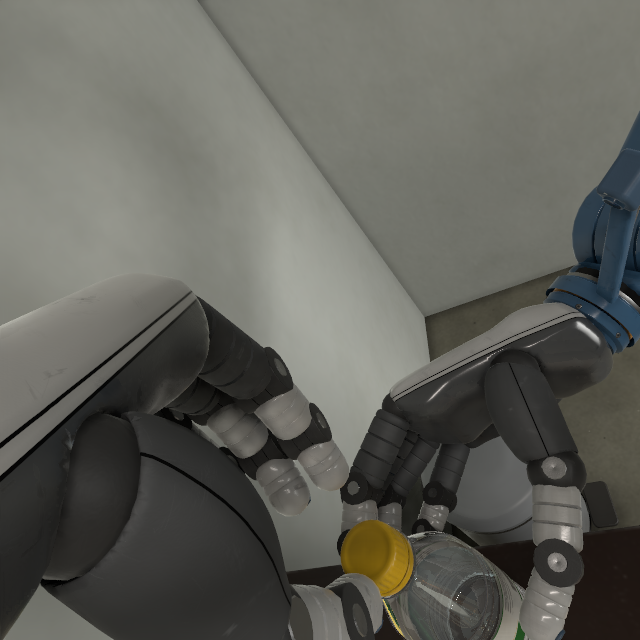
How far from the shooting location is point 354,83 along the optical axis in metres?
1.105

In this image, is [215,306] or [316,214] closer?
[215,306]

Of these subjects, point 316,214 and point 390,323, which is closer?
point 316,214

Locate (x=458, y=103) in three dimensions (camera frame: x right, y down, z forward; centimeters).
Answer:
(31.1, -48.7, 113.1)

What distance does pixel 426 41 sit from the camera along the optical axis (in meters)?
1.034

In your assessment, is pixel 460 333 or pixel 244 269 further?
pixel 460 333

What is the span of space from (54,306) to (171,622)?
74 millimetres

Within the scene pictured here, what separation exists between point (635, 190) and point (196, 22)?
95.1cm

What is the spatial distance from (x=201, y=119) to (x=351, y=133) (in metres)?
0.451

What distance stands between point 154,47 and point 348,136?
520 mm

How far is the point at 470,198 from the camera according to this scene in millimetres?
1325

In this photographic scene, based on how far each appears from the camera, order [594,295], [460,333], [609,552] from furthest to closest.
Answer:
1. [460,333]
2. [609,552]
3. [594,295]

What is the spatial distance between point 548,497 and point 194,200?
0.636 m

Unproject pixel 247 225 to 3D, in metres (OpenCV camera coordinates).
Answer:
(-0.125, -0.164, 0.871)

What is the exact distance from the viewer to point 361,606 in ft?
0.573

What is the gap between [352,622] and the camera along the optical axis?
0.163 meters

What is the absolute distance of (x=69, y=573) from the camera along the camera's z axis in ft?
0.304

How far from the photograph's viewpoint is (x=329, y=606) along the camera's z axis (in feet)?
0.500

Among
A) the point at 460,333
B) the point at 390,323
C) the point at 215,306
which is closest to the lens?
the point at 215,306

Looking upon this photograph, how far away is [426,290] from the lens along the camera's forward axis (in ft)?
5.242

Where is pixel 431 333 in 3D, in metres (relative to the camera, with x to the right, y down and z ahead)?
(0.364, 0.044, 1.641)

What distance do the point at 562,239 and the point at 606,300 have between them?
1228 millimetres

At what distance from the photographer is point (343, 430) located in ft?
3.044
